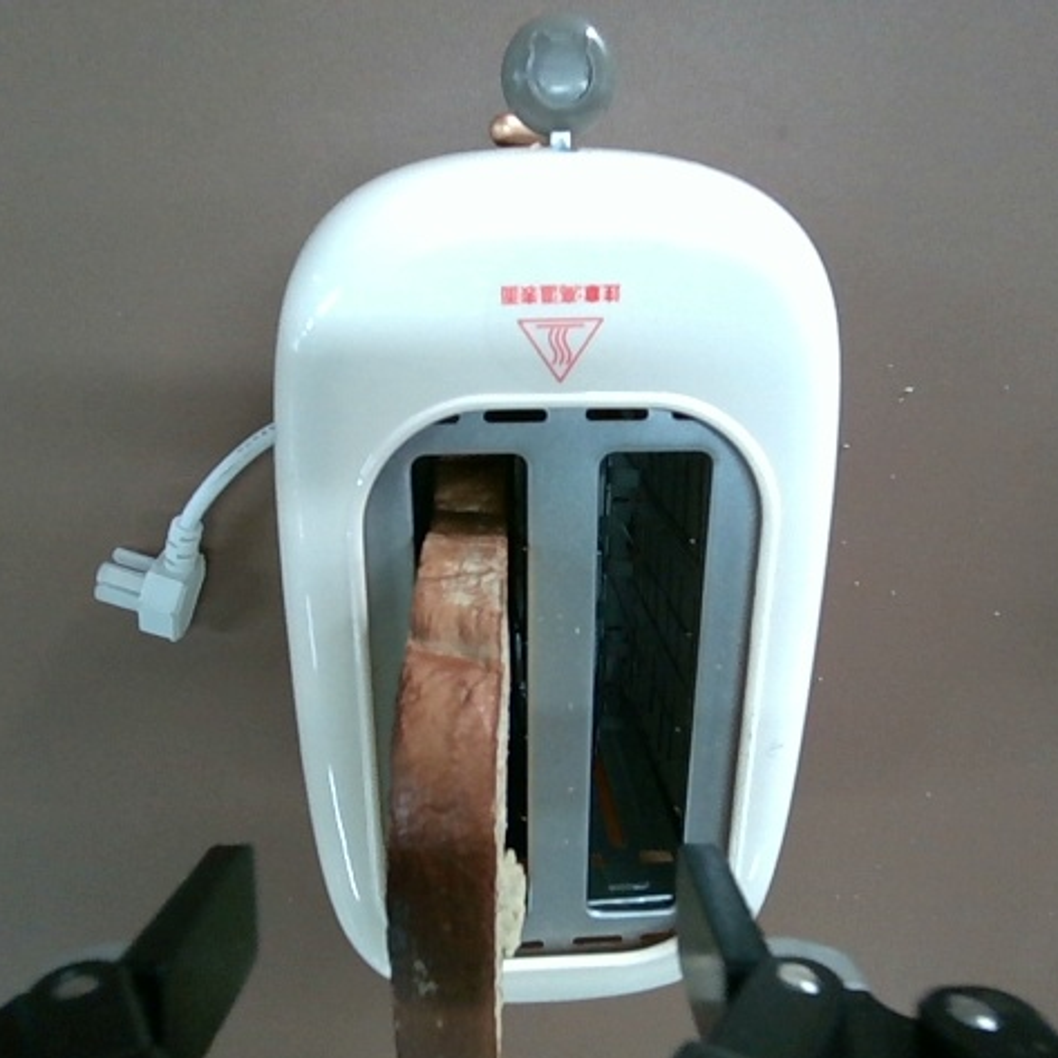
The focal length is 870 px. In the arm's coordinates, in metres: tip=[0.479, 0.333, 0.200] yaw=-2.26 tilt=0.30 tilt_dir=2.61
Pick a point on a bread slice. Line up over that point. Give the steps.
Bread slice: at (452, 873)
Going straight down, the gripper lands at: (467, 874)
Gap right in the picture: about -0.001 m
Gap up in the picture: about 0.017 m
Picture right, in the arm's axes = (cos(yaw), sin(yaw)) = (cos(-2.26), sin(-2.26)) = (-0.636, -0.772)
Picture up, in the arm's axes = (-sin(yaw), cos(yaw)) = (0.772, -0.636)
Move = gap right * picture right + gap up * picture up = -0.001 * (-0.636, -0.772) + 0.017 * (0.772, -0.636) = (0.014, -0.010) m
Goal = tip + move = (0.479, 0.333) + (0.014, -0.010) = (0.493, 0.323) m
Length of the move = sqrt(0.014^2 + (-0.010)^2) = 0.017 m
Lined up before the move (within 0.02 m)? 0.017 < 0.02, so yes
